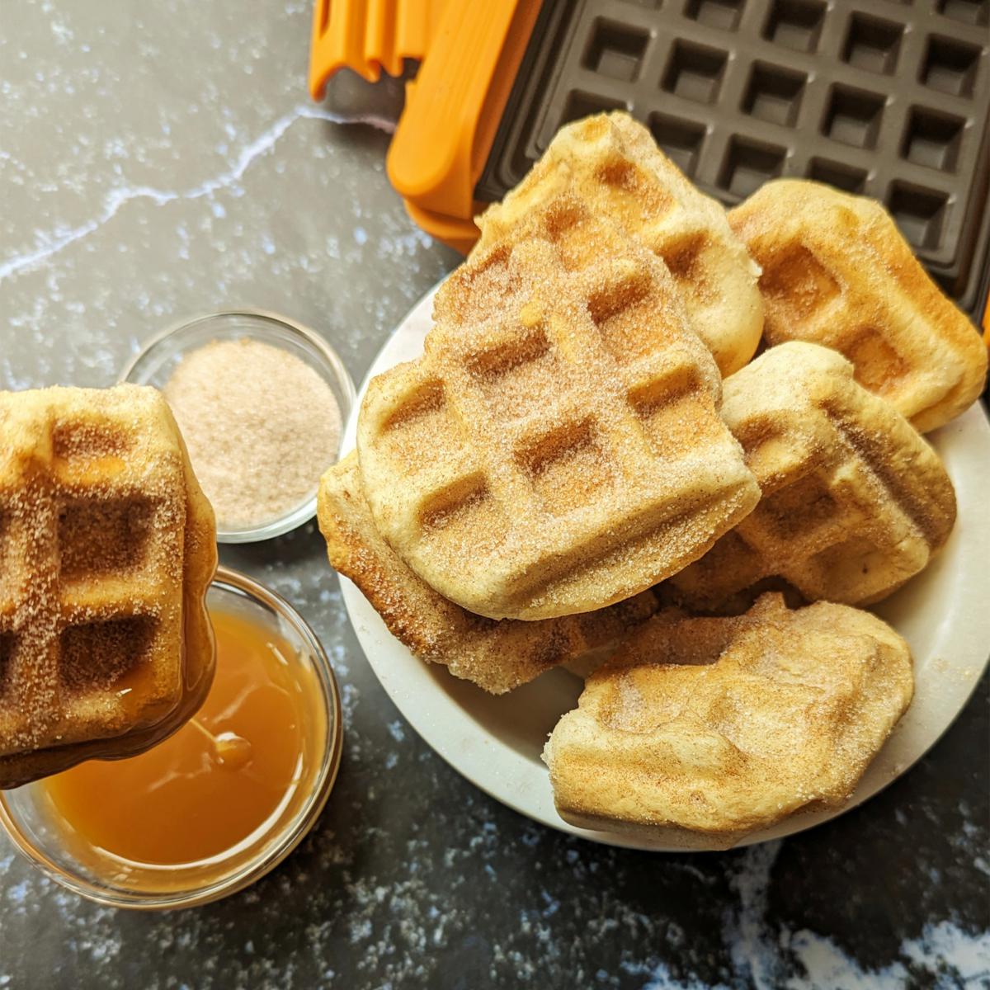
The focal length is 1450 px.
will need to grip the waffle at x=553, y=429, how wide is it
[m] Best guess: 0.095m.
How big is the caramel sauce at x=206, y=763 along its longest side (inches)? Roughly 2.9in.
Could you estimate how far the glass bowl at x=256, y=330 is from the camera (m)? Looks like 0.440m.
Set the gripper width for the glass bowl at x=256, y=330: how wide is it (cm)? 6.8cm or so.
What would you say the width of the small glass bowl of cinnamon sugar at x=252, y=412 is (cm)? Maybe 6.7cm.
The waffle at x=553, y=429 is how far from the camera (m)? Around 0.340m.
